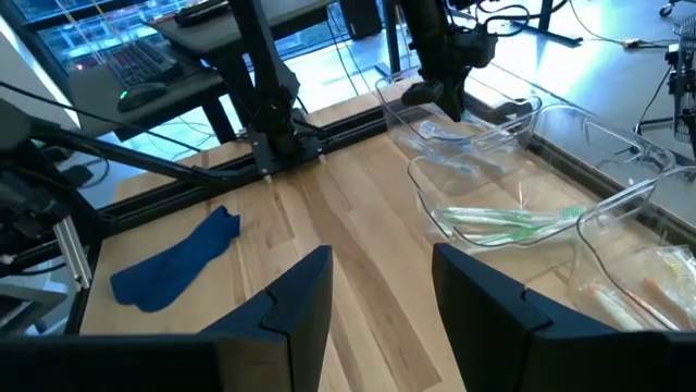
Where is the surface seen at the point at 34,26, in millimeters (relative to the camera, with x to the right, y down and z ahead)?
(-2525, -1327, 2750)

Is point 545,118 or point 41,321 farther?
point 41,321

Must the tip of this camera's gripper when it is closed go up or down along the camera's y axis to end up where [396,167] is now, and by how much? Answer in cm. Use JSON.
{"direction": "up", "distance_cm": 6.8}

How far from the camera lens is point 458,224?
0.476 m

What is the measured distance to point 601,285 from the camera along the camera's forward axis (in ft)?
1.259

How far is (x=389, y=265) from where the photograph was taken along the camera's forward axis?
46.3cm

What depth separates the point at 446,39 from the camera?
0.503 meters

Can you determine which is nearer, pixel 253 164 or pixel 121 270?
pixel 121 270

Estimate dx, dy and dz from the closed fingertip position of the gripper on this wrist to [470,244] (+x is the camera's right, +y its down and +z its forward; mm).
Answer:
(138, 44, 345)

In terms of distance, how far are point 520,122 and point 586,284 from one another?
0.883 ft

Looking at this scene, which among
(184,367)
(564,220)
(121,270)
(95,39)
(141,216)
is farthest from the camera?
(95,39)

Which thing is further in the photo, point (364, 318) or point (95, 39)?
point (95, 39)

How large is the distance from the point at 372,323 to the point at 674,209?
0.393 meters

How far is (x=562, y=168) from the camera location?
53.0cm

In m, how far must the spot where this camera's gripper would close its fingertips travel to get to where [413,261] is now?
0.364

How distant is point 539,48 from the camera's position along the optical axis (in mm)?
2812

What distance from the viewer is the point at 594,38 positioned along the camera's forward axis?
2.742m

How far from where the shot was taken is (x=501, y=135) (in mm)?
593

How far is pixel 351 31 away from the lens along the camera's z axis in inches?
135.88

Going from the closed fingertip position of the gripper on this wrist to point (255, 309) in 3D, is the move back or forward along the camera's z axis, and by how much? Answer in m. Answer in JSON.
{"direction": "back", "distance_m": 0.045}

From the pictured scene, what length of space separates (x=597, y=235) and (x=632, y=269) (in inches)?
2.14

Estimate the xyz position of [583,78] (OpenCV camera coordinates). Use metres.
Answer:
(1.530, -0.780, 2.337)

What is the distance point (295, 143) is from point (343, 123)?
12.0 cm

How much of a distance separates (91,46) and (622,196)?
12.707 feet

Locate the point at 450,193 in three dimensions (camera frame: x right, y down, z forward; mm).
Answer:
(147, -4, 542)

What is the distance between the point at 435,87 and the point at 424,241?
0.218 meters

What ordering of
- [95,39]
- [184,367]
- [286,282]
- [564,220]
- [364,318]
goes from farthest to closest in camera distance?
[95,39] > [564,220] > [364,318] > [286,282] > [184,367]
